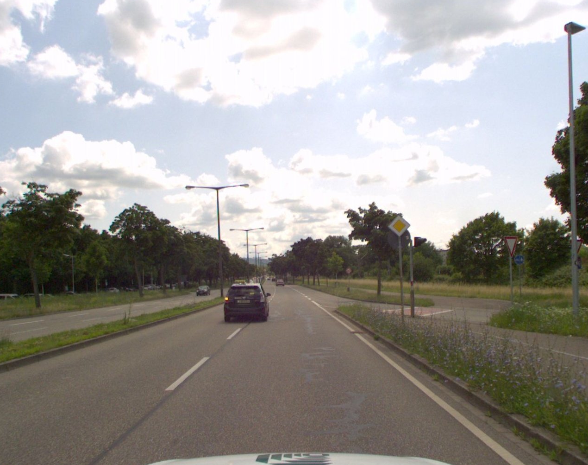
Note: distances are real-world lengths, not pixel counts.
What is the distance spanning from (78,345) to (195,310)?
13.7 metres

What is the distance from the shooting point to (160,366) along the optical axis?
323 inches

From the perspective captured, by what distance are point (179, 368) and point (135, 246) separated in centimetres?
5533

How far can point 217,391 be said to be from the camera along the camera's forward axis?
631 cm

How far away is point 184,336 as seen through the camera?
13.3m

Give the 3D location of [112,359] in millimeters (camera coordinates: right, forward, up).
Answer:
(-3864, 9196, -2665)

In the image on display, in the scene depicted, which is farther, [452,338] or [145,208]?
[145,208]

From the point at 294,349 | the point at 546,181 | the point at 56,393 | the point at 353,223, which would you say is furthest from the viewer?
the point at 353,223

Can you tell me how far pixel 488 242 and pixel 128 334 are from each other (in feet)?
225

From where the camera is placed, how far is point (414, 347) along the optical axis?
9.02 m

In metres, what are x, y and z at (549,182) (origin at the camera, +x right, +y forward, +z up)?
(12.13, 21.98, 2.25)

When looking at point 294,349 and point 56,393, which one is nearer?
point 56,393

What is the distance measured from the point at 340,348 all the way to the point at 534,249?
198ft

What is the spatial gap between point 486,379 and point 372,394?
1.47 m

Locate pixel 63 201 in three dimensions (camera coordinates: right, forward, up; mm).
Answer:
(-16544, 32190, 2042)

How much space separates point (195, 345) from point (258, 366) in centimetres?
351

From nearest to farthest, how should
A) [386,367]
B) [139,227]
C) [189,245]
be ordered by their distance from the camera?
[386,367], [139,227], [189,245]

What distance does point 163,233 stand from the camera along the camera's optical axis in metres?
58.9

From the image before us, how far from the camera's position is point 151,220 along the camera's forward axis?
58331 millimetres

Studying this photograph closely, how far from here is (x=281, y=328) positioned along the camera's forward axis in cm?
1525

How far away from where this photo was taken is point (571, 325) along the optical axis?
10.8 metres

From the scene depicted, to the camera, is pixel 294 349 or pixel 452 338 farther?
pixel 294 349

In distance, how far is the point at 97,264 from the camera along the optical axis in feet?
140
